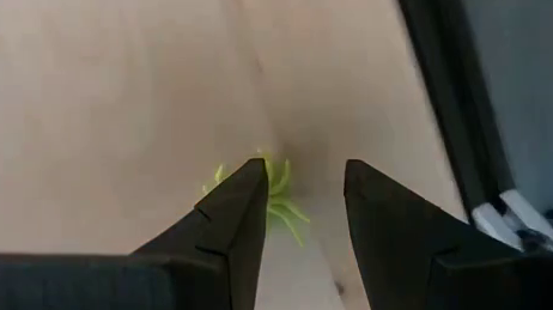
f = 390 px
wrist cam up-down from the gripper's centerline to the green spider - Down by 1.5 cm.
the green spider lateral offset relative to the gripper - Left by 0.8 cm.
